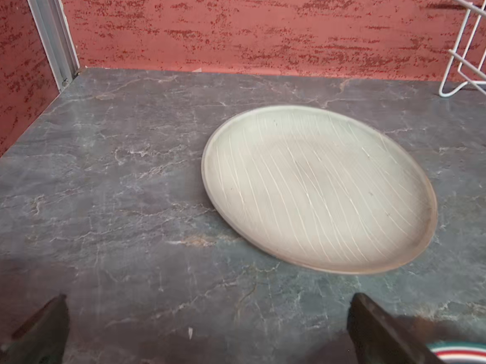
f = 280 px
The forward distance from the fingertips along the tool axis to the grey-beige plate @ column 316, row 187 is 16.0 centimeters.
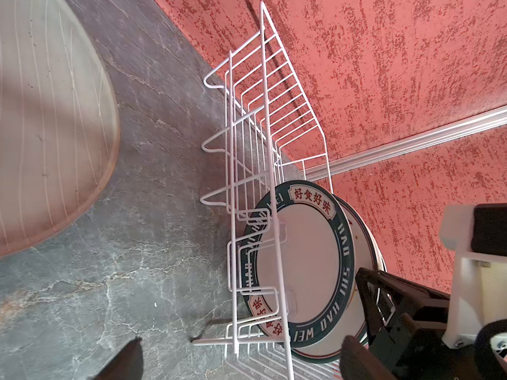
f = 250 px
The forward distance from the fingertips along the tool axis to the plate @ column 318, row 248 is 16.9 centimeters.
